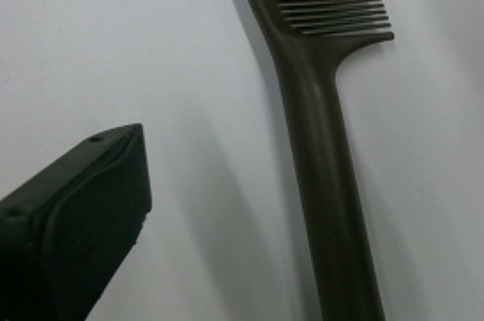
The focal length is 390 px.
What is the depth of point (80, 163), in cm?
6.8
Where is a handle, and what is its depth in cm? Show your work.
Pixel: (331, 203)
Edges: (303, 201), (357, 191)
Apparent span = √((357 − 303)² + (201 − 191)²) = 55 px
Actual span ≈ 1.8 cm
Distance from the camera = focal length × actual span / apparent span = 390 × 1.8 / 55 = 12.8 cm
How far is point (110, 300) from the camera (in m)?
0.12
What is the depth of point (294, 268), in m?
0.13
